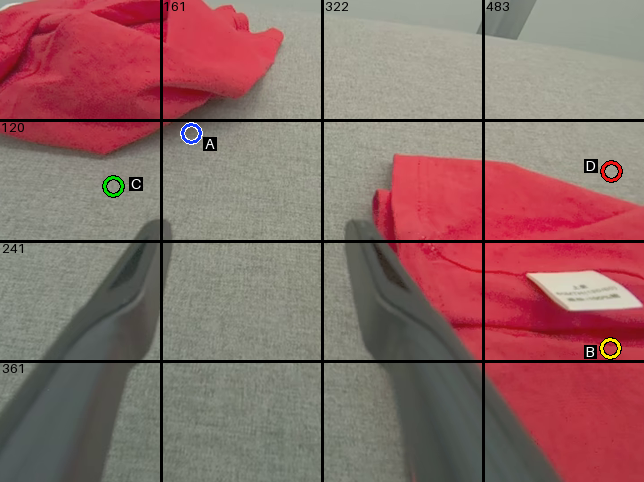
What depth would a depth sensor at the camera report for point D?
Roughly 11.4 in.

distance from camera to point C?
Roughly 8.0 in.

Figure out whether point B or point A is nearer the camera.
Point B.

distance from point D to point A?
Roughly 10.0 in.

